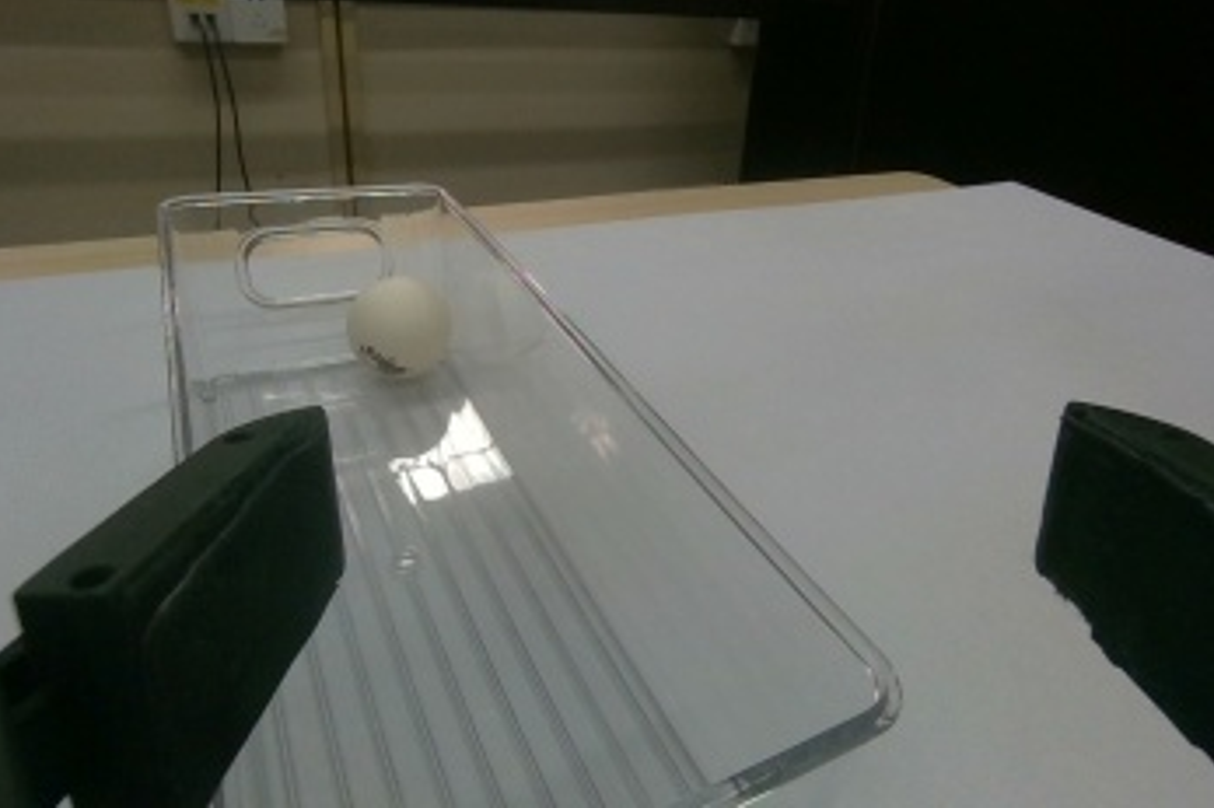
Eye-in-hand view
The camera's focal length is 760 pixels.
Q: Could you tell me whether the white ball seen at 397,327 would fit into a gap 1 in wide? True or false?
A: false
